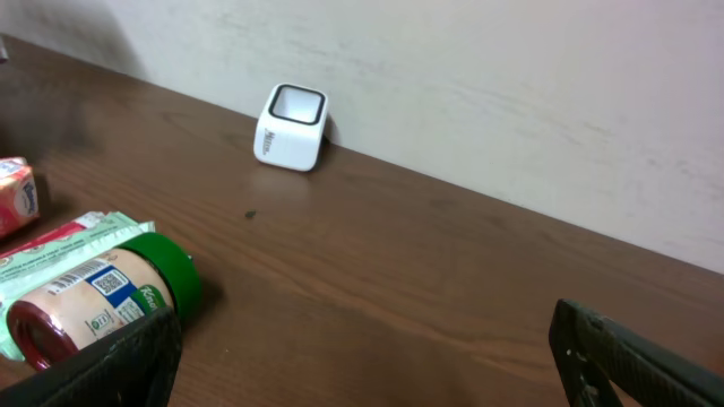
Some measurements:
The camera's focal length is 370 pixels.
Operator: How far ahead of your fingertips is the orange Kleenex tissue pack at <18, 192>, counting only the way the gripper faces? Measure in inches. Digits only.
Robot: 7.6
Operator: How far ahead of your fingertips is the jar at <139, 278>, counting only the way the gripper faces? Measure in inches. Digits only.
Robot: 4.3
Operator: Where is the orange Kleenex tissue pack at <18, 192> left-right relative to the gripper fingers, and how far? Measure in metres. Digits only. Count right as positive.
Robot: -0.273
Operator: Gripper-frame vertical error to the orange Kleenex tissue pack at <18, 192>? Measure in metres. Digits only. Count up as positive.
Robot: -0.043
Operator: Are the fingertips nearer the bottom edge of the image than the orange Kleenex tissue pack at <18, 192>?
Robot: yes
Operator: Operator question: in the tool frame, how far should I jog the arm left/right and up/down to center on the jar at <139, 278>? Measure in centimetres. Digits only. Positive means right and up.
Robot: (-13.3, -6.3)
